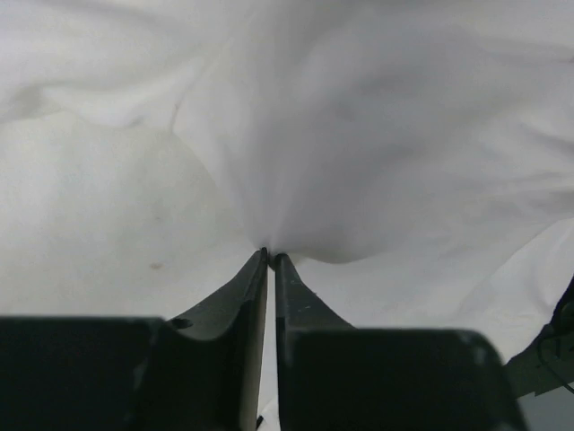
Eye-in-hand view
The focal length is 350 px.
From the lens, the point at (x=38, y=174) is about 15.3 cm away.
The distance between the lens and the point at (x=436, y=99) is 16.9 cm.
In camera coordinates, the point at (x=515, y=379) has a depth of 27.5 cm.
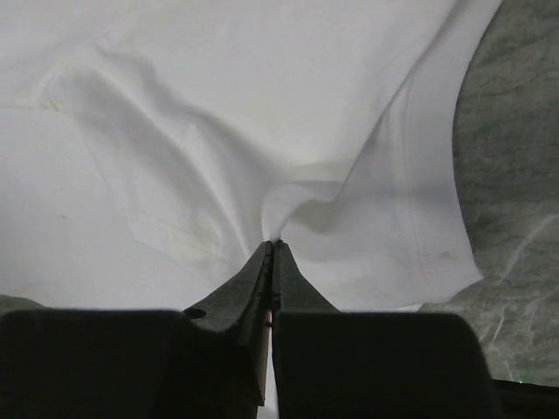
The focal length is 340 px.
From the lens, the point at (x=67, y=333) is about 3.3 cm away.
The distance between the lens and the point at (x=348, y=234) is 19.4 cm.
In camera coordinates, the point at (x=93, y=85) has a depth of 20.2 cm.
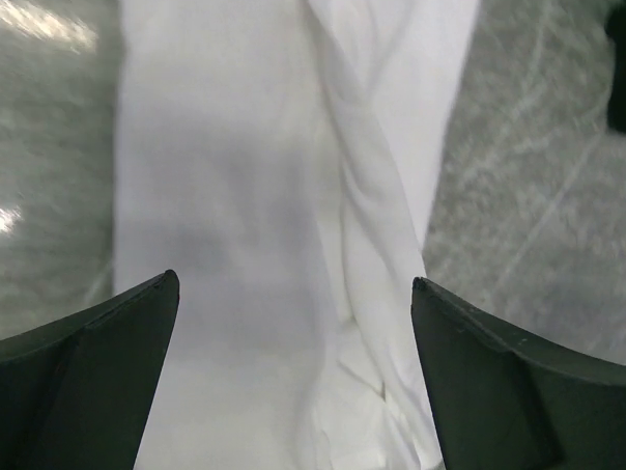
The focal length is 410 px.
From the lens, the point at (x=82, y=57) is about 17.2 cm away.
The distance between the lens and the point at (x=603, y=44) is 33.0 cm.
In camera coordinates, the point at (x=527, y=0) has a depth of 27.9 cm.
